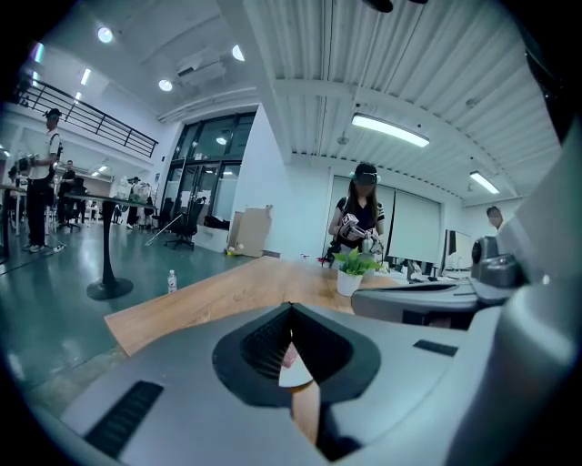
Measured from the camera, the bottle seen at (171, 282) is 0.85 m away.
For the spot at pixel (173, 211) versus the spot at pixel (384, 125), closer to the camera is the spot at pixel (384, 125).
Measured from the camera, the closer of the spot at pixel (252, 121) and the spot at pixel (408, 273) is the spot at pixel (408, 273).
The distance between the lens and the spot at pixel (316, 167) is 3.09 m.
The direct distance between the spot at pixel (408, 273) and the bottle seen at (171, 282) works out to 3.85 m.
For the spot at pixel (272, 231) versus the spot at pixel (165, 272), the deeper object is the spot at pixel (272, 231).
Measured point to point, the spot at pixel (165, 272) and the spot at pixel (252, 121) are 4.71 m apart.
